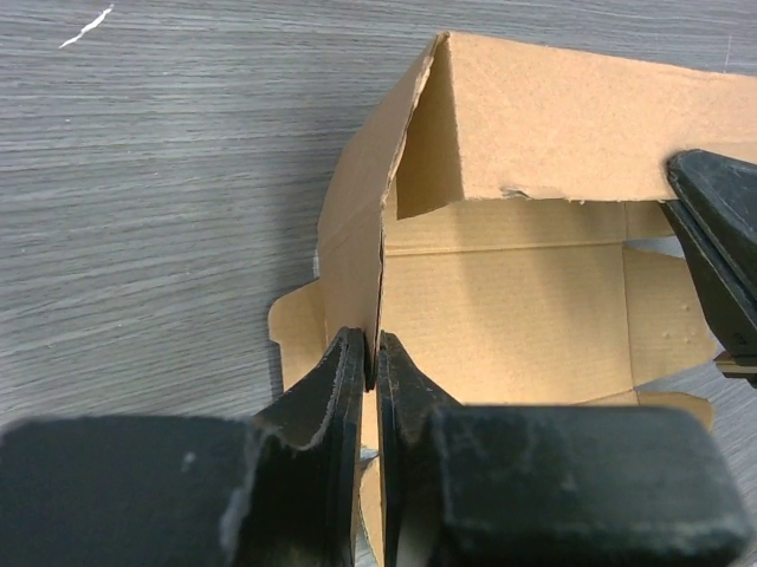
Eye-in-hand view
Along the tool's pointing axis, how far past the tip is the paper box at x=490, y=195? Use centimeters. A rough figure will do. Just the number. 2
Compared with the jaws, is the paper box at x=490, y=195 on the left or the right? right
